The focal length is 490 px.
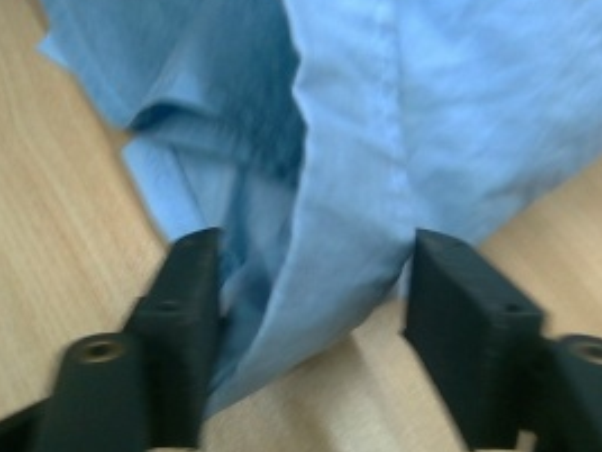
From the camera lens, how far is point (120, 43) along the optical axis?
132 mm

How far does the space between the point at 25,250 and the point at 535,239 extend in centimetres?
14.7

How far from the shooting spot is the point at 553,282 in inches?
5.98

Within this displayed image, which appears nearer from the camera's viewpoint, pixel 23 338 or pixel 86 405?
pixel 86 405

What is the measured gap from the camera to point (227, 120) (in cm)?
11.5

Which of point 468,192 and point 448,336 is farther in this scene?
point 468,192

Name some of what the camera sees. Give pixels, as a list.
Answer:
- cloth [338, 192]

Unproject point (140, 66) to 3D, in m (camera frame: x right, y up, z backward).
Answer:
(-0.043, 0.043, -0.130)

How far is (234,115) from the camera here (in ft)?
0.37

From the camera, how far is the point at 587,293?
0.15 m

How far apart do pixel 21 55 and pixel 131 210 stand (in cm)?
5.9

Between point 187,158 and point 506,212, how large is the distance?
80 mm

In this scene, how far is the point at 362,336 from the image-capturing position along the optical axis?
0.13 m

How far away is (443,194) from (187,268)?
0.195ft

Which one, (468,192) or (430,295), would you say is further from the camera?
(468,192)

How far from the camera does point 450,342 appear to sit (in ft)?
0.27

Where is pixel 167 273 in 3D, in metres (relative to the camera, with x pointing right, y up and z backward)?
(-0.023, -0.008, -0.081)

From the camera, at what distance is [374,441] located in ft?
0.40
